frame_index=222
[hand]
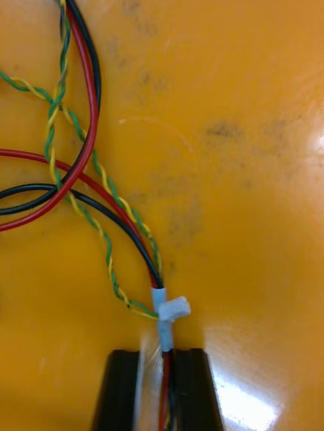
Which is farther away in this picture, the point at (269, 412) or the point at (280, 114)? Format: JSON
{"estimate": "point at (269, 412)"}
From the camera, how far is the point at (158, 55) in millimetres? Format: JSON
{"estimate_mm": 72}
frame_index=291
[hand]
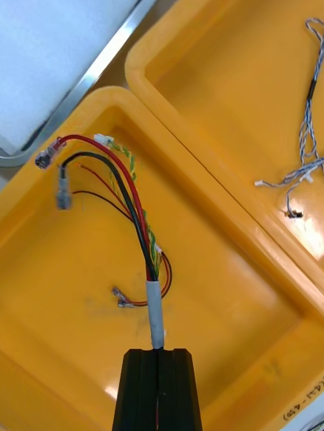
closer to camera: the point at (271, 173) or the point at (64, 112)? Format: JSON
{"estimate": "point at (64, 112)"}
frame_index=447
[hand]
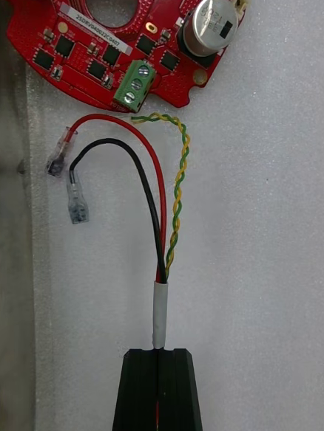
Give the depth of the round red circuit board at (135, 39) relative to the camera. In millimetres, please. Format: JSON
{"estimate_mm": 108}
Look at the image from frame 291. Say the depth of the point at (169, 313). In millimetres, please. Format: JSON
{"estimate_mm": 323}
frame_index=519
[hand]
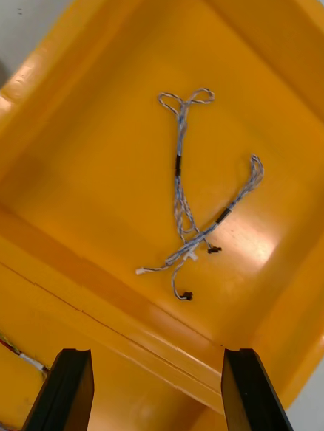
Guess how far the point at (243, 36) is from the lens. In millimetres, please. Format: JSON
{"estimate_mm": 287}
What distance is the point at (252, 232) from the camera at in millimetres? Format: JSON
{"estimate_mm": 311}
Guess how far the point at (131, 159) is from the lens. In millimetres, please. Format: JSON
{"estimate_mm": 273}
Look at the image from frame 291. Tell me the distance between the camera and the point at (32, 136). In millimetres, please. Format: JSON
{"estimate_mm": 281}
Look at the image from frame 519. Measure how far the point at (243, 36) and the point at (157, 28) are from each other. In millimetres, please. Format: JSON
{"estimate_mm": 86}
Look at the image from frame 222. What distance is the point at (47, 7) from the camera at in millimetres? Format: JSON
{"estimate_mm": 70}
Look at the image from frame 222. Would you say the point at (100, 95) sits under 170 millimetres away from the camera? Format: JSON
{"estimate": true}
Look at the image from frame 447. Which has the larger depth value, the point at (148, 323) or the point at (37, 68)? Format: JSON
{"estimate": "point at (148, 323)"}
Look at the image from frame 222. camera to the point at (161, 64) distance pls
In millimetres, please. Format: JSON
{"estimate_mm": 73}
